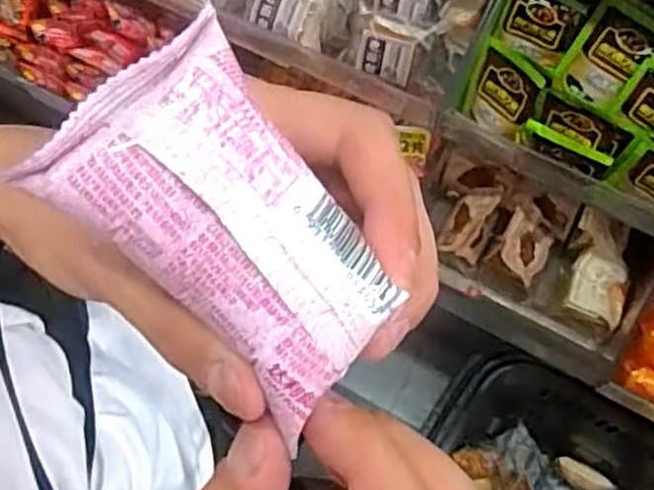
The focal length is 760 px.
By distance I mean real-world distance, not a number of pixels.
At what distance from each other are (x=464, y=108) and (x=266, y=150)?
0.719 meters

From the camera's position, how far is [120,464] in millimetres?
462

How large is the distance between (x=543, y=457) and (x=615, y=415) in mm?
317

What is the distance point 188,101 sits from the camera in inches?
6.89

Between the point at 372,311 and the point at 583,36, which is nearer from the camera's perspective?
the point at 372,311

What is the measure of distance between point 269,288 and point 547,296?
3.151ft

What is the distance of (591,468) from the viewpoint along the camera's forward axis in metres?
1.447

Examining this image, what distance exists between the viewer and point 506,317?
1.062 meters

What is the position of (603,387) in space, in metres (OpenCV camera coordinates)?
(0.341, 0.173, 0.945)

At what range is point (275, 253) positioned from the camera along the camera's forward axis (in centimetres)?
17.3

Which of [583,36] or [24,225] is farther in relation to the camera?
[583,36]

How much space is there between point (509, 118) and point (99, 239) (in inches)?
26.87

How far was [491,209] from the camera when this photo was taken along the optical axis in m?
0.997

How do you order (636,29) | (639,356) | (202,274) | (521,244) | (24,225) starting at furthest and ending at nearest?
1. (521,244)
2. (639,356)
3. (636,29)
4. (24,225)
5. (202,274)

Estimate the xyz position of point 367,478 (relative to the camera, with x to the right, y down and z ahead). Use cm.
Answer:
(1.0, 5.6, 18.9)

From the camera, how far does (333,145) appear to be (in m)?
0.206

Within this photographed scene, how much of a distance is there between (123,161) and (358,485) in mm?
95

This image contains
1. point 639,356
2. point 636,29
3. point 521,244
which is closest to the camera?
point 636,29

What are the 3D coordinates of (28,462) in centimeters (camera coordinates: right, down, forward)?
(-14.5, 10.5, 38.6)

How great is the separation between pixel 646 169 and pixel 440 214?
373 mm

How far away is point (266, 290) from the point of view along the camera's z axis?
174mm

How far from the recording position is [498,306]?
42.11 inches

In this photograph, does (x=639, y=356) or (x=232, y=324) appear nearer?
(x=232, y=324)
